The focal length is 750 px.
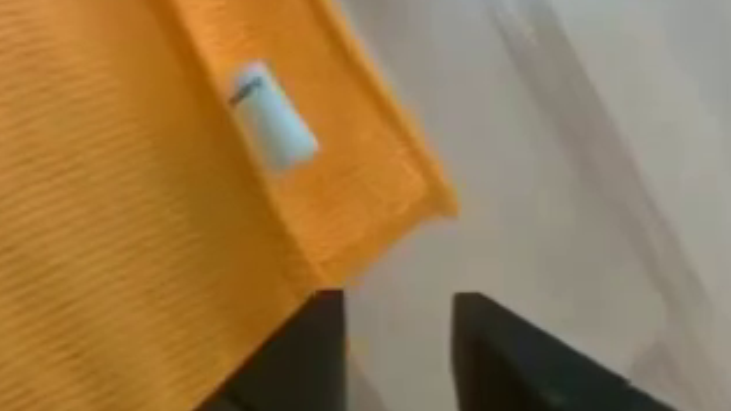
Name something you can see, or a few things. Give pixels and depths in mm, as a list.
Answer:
- white tag (274,121): 135 mm

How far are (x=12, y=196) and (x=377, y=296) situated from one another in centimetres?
7.1

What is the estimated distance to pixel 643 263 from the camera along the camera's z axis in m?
0.196

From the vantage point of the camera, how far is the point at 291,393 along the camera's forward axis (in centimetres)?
7.2

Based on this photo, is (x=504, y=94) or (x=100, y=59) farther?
(x=504, y=94)

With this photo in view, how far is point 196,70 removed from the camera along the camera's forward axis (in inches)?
5.54

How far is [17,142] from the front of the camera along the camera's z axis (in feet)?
0.403

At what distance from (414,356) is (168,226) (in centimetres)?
5.7

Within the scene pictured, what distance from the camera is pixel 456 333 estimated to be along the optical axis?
0.109m

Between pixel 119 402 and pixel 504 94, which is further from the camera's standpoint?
pixel 504 94

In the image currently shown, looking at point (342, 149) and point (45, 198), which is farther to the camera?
point (342, 149)

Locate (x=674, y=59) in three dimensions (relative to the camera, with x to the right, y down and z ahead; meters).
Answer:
(0.088, -0.042, 0.218)

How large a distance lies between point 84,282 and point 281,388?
0.212ft

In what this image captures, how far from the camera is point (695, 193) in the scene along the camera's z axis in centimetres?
21.2

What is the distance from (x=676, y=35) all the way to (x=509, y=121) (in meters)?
0.074

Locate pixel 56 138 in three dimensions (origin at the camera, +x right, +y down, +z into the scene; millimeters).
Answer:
(-52, -11, 126)

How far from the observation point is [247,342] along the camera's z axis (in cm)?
13.7

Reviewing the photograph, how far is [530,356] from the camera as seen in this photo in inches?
3.31
